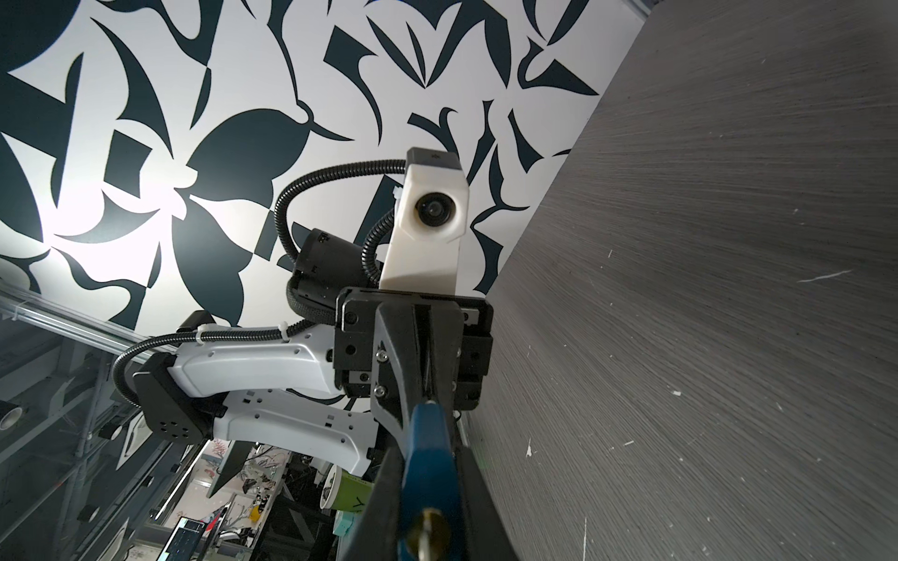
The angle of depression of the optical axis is 17°.
